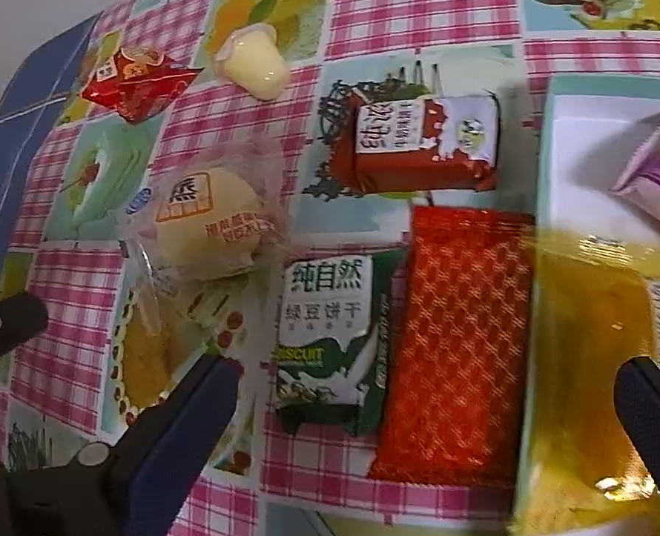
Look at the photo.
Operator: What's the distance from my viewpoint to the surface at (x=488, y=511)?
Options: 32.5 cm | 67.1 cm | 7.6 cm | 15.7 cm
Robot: 15.7 cm
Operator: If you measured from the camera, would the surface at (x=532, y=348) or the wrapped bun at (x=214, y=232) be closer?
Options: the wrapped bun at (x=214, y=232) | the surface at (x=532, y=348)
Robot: the surface at (x=532, y=348)
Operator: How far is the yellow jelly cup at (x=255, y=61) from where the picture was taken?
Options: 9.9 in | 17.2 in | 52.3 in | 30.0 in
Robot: 9.9 in
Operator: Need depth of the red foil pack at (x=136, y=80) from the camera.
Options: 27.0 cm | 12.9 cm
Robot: 27.0 cm
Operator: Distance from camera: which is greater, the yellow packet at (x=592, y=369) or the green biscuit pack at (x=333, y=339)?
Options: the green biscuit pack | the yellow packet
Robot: the green biscuit pack
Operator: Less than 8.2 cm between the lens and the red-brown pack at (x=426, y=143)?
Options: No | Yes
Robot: No
